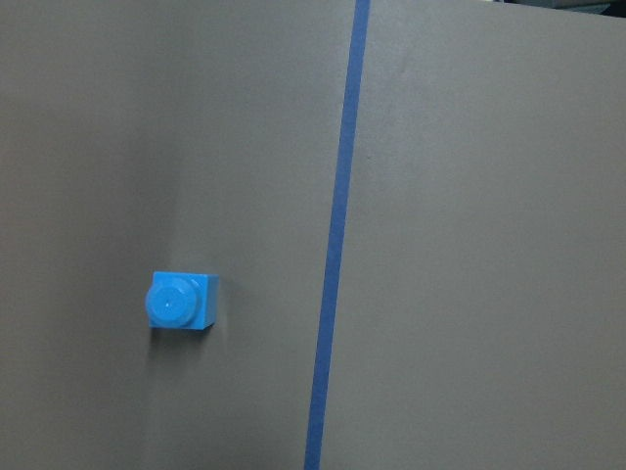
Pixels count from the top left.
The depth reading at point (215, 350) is 29.2 cm.
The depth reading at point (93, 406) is 28.5 cm.
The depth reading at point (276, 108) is 30.9 cm.
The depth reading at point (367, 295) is 30.0 cm.
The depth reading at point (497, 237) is 30.8 cm.
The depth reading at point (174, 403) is 28.8 cm.
